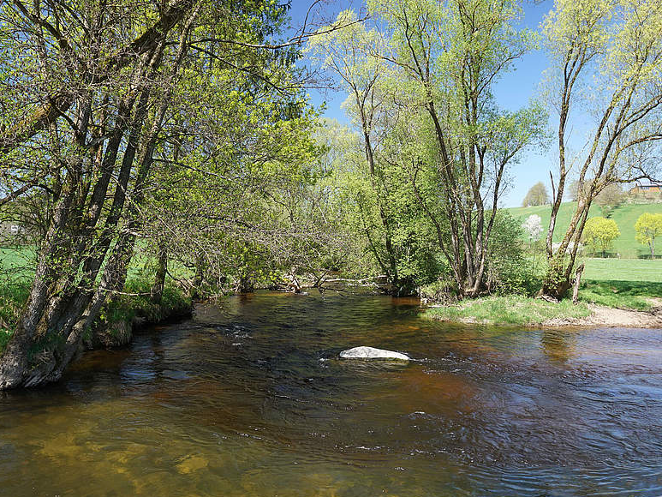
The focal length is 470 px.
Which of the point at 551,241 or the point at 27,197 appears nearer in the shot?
the point at 27,197

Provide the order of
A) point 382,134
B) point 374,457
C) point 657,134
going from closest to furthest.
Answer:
1. point 374,457
2. point 657,134
3. point 382,134

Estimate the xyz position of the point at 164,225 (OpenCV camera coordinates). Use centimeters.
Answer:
(-381, -48, 1106)

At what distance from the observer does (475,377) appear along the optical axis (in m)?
12.8

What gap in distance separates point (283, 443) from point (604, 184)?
22438 millimetres

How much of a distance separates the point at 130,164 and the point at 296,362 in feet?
24.1

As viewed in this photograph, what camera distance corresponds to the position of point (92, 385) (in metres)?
11.9

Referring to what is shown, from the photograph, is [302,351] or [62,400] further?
[302,351]

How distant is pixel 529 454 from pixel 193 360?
10.2 metres

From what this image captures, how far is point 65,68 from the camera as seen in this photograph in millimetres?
9639

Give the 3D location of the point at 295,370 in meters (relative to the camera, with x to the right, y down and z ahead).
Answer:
(-1.03, 3.61, 13.66)

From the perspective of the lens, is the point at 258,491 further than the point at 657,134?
No

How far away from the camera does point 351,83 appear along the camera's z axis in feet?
97.1

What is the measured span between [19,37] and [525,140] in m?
21.9

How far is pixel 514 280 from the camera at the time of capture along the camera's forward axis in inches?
1120

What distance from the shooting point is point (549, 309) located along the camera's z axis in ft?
74.4

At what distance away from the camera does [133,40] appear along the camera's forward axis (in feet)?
35.2

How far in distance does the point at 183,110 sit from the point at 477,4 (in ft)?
57.5

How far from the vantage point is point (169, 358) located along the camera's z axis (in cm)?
1487

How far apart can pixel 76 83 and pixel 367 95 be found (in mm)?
23767

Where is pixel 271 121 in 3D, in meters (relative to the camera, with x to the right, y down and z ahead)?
(-1.83, -3.89, 15.00)

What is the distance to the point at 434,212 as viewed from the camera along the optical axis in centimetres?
2917

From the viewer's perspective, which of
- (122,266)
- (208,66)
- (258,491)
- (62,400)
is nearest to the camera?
(258,491)
